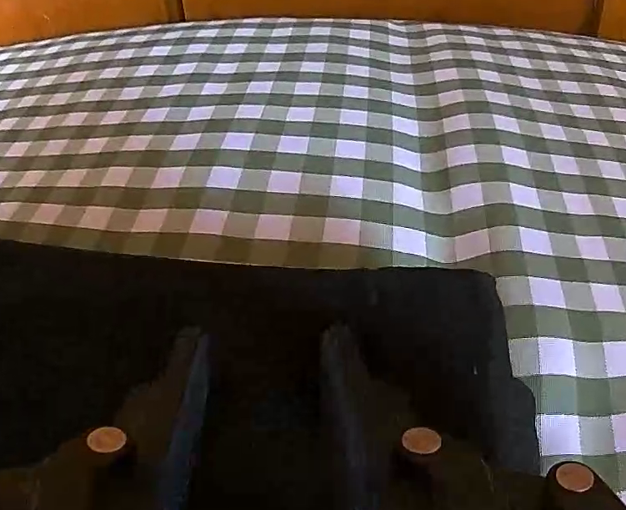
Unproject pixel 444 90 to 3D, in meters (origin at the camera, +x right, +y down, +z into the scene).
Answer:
(0.083, -0.099, 0.297)

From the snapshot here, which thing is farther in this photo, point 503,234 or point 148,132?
point 148,132

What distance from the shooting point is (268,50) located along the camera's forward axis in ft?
1.107

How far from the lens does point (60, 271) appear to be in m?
0.185

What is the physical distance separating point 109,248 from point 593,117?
0.293 m

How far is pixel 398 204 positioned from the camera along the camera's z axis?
0.761ft

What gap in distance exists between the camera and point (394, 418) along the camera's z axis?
9.5cm

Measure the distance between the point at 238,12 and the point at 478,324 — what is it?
362mm

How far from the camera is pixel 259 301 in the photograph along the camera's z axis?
179 millimetres

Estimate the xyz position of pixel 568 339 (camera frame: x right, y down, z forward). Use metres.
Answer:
(0.100, 0.035, 0.181)

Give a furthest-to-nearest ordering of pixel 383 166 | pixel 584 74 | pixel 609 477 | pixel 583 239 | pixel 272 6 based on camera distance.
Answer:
pixel 272 6
pixel 584 74
pixel 383 166
pixel 583 239
pixel 609 477

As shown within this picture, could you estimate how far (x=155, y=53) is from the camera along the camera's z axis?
1.117 ft

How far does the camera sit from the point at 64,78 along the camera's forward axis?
0.327 m

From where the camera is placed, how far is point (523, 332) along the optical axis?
185 mm

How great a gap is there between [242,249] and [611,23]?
43.3 centimetres

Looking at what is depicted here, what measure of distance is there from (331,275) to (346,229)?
41mm

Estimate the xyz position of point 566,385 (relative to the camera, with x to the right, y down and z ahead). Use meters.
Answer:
(0.094, 0.050, 0.169)

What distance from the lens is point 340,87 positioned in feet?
0.987

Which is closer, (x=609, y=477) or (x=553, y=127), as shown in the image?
(x=609, y=477)

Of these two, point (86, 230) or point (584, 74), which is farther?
point (584, 74)

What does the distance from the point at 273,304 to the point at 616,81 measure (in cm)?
31.2

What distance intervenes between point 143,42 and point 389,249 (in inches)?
10.56

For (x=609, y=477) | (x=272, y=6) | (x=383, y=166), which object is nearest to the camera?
(x=609, y=477)
